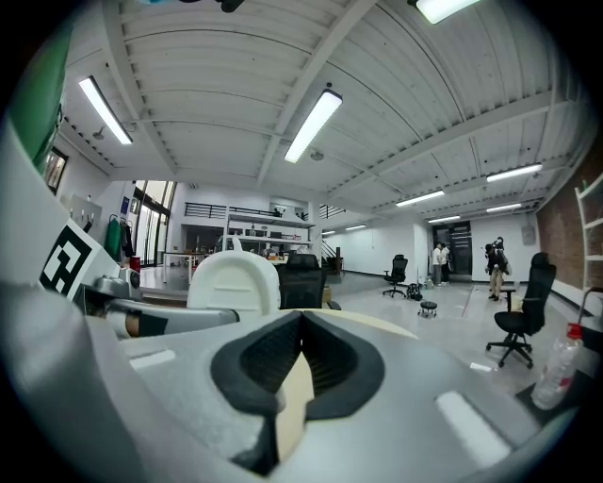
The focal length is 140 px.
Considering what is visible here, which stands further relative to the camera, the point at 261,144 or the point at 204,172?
the point at 204,172

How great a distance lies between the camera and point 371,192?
137.91 inches

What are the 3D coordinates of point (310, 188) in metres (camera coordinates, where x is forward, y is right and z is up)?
(3.572, 0.198, 1.394)

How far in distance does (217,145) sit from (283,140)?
1123 mm

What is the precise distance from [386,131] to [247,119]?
1923 mm

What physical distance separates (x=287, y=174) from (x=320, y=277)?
2449 millimetres

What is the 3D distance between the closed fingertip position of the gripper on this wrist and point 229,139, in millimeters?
2609

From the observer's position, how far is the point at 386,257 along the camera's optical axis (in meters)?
4.725

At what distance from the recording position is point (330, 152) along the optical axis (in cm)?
215.2

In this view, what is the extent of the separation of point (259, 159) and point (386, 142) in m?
2.205

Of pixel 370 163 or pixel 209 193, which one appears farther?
pixel 209 193

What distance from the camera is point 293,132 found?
5.713ft

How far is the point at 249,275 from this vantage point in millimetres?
133

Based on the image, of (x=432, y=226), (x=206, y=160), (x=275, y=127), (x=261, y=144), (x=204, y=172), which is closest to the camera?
(x=275, y=127)

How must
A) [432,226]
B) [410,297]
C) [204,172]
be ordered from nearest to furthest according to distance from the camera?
[204,172]
[410,297]
[432,226]

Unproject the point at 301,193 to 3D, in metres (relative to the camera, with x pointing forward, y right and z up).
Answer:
(3.463, -0.047, 1.199)

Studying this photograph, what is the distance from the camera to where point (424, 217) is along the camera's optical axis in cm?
418.4

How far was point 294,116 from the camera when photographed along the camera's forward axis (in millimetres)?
1459

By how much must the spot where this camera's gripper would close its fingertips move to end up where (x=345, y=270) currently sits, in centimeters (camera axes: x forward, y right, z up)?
(618.1, 195.3, -126.9)

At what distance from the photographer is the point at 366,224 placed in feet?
17.733

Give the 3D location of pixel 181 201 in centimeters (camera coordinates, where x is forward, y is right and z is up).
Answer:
(494.2, -529.2, 174.6)

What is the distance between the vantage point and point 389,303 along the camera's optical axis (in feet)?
9.769

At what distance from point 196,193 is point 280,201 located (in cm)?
365.8

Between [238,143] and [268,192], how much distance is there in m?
1.391

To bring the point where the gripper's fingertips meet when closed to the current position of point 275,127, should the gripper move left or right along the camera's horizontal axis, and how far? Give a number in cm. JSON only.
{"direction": "left", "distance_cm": 35.6}

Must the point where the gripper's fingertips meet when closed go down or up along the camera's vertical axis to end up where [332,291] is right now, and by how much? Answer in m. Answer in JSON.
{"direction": "down", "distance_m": 1.416}

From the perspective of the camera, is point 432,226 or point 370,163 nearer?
point 370,163
